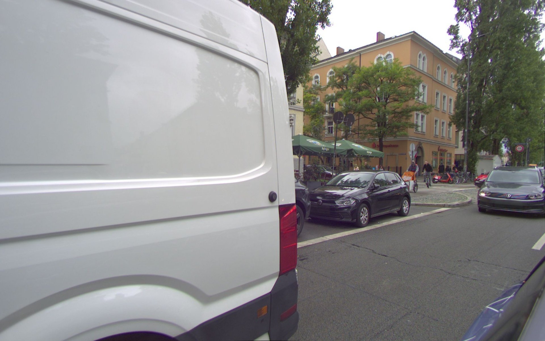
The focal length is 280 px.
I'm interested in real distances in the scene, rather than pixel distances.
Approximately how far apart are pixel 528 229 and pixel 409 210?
2832mm

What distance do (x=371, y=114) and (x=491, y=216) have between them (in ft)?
102

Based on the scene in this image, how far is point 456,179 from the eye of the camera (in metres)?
25.8

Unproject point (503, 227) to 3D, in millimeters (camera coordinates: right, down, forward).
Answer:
(6062, 1496, 7274)

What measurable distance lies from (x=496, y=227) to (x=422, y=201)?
15.1ft

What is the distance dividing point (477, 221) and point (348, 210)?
13.4 feet

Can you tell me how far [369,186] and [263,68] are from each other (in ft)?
22.1

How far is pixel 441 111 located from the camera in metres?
40.4

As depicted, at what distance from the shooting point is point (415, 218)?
841 cm

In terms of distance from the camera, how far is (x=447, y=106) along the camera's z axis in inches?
1652

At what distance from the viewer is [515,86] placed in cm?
2684

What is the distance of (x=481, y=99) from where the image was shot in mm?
29576

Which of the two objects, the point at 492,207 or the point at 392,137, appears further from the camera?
the point at 392,137

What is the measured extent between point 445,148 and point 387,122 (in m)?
16.1

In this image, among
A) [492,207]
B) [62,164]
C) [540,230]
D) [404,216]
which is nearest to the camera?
[62,164]

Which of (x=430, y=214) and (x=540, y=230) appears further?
(x=430, y=214)

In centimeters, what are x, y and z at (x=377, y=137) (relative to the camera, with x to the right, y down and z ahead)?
(1420, -377, 3684)

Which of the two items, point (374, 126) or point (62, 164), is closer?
point (62, 164)

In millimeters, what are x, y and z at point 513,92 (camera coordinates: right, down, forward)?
(23354, -6850, 26954)

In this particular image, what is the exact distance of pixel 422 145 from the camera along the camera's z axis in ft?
118

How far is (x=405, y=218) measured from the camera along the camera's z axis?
8.36 meters

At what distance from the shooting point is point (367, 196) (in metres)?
7.25

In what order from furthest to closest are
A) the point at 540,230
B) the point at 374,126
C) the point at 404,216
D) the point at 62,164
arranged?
the point at 374,126 > the point at 404,216 > the point at 540,230 > the point at 62,164
